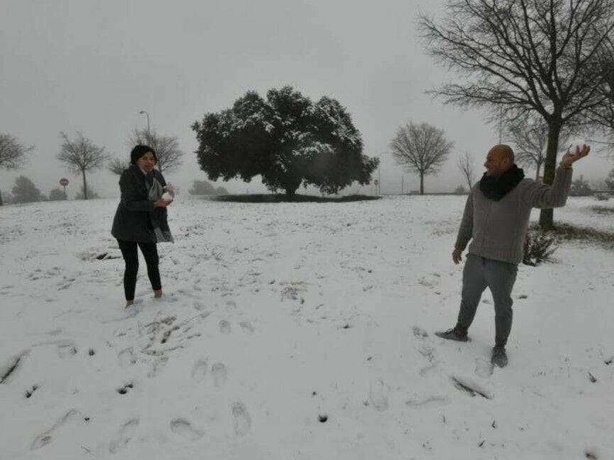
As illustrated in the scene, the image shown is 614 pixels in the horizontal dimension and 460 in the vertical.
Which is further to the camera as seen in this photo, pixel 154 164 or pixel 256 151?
pixel 256 151

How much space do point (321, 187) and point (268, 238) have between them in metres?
18.4

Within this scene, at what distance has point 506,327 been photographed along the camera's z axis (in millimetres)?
3280

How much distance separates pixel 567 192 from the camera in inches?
102

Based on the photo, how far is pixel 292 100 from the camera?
84.1 feet

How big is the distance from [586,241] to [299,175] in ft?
62.2

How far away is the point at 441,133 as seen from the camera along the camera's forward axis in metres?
35.7

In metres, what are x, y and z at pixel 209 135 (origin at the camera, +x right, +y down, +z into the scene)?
(-8.05, -7.85, 26.79)

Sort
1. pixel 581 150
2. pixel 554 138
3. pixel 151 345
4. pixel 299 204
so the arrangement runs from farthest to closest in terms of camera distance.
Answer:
pixel 299 204, pixel 554 138, pixel 151 345, pixel 581 150

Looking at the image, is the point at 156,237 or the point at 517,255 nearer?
the point at 517,255

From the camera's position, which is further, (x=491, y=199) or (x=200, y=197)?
(x=200, y=197)

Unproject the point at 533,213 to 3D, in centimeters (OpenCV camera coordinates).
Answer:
(1207, -89, 1630)

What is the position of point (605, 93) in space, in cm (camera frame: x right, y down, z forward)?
(1041, -477, 1055)

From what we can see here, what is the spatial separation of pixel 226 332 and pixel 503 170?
361 cm

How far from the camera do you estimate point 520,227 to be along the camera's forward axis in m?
3.02

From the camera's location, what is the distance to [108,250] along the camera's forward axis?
306 inches

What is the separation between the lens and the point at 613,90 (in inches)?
394

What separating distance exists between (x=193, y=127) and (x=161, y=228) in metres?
25.8

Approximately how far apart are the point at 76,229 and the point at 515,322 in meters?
13.0

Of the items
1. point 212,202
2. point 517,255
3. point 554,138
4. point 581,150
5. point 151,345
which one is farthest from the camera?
point 212,202

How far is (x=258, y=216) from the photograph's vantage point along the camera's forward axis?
44.2 feet

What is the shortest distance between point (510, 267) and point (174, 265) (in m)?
5.90

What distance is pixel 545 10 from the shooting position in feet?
31.6
